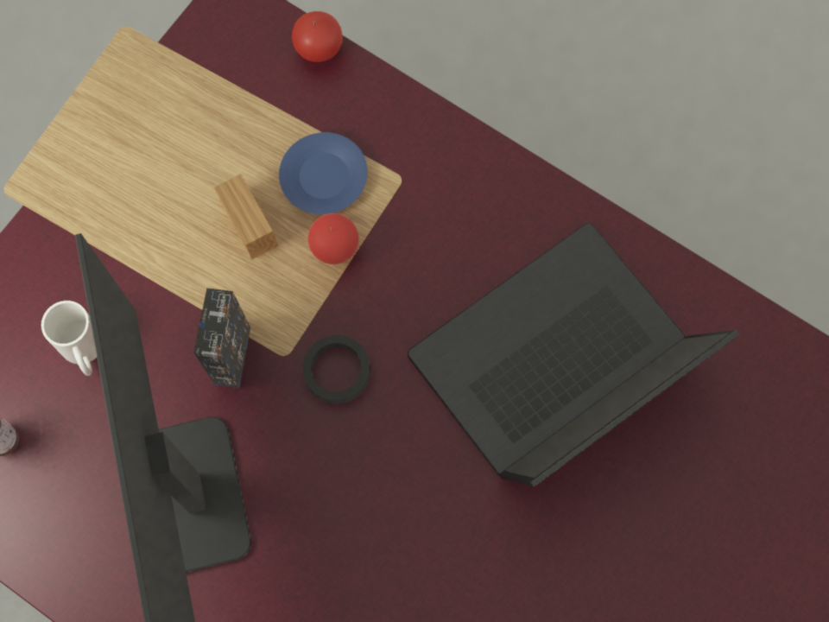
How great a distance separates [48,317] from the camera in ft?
7.346

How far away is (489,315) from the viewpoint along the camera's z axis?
2.286 metres

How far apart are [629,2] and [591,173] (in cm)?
41.8

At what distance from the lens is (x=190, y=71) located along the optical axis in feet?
8.032

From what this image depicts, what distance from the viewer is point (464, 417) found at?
2.239m

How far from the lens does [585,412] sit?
221.1cm

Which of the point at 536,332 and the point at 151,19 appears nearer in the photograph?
the point at 536,332

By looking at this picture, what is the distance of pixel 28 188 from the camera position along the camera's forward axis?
2396mm

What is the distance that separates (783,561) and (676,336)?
0.364m

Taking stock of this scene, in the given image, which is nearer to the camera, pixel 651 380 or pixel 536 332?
pixel 651 380

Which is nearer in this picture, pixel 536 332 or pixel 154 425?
pixel 154 425

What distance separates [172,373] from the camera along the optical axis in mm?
2292

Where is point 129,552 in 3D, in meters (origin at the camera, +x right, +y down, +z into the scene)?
(-0.419, 0.355, 2.210)

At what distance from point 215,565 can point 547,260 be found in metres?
0.677

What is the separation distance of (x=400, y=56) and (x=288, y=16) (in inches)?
33.28

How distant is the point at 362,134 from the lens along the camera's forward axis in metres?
2.402

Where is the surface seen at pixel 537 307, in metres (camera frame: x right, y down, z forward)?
(0.187, -0.006, 2.287)

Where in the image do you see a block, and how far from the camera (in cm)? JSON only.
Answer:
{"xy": [246, 216], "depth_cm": 229.4}

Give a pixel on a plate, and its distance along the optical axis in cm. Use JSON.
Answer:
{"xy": [323, 173], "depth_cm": 237.8}
